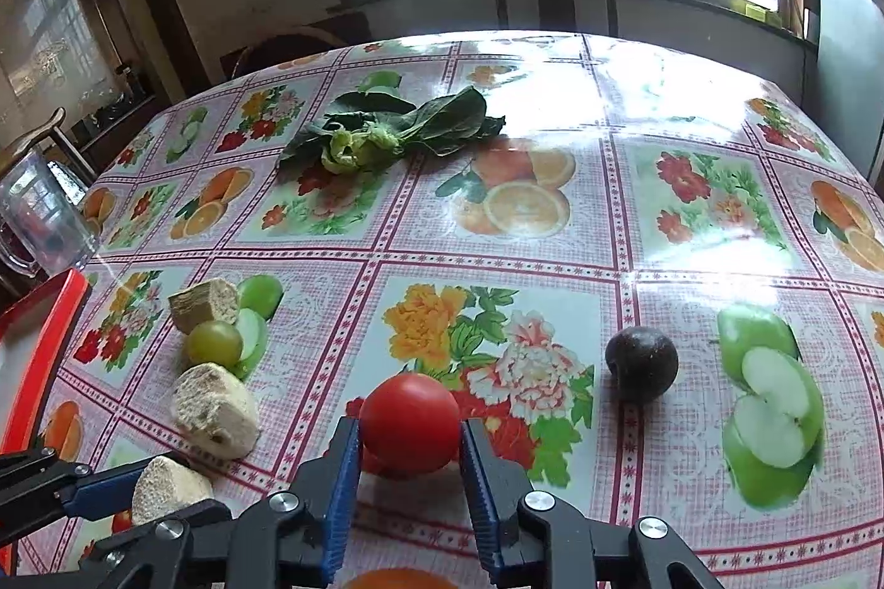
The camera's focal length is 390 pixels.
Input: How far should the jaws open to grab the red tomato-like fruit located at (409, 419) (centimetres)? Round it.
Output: 3 cm.
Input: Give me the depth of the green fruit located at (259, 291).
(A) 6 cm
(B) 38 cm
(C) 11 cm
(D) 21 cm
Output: D
